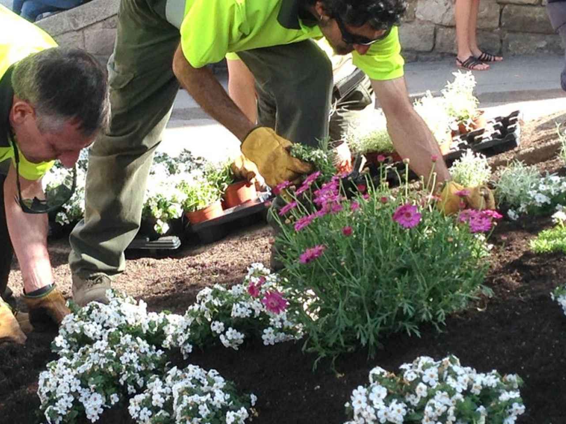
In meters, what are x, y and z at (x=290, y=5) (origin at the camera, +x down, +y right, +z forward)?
(-0.70, 0.02, 3.36)

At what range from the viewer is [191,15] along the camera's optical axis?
3407 mm

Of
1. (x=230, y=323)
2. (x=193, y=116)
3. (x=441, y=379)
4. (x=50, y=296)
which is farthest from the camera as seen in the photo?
(x=193, y=116)

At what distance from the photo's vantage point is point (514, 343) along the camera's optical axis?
9.13 ft

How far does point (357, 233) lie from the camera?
2.76 meters

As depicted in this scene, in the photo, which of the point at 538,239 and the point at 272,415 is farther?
the point at 538,239

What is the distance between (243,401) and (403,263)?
0.59 metres

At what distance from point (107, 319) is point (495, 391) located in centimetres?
140

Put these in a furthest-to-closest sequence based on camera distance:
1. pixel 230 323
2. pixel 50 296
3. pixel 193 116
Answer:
pixel 193 116
pixel 50 296
pixel 230 323

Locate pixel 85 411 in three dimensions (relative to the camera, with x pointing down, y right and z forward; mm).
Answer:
(606, -598, 2985)

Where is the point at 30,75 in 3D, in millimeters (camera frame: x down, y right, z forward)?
(-411, -761, 2966)

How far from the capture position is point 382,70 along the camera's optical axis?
3686 mm

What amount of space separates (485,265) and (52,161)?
5.05 ft

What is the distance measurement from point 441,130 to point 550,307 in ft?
7.72

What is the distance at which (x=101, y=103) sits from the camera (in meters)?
3.00

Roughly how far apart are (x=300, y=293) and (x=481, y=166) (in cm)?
180

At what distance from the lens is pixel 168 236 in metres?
5.24

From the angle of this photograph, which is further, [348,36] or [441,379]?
[348,36]

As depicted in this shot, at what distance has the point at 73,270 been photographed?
4218mm

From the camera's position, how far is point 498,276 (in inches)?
127

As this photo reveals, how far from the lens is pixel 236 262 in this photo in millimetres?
4734

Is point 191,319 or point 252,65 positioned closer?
point 191,319

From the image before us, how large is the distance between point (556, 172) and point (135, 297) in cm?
194
